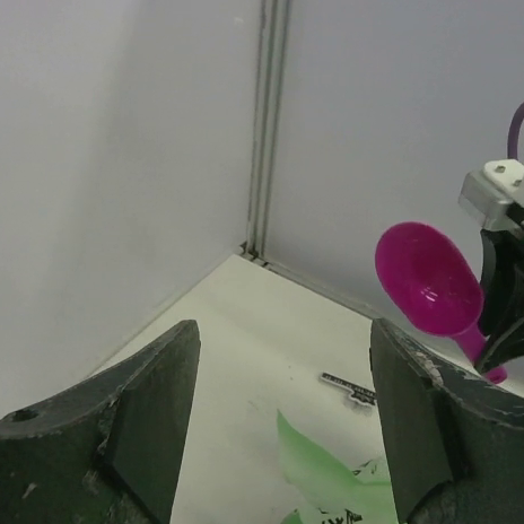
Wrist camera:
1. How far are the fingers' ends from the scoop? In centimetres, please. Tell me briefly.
The gap is 19.0 cm.
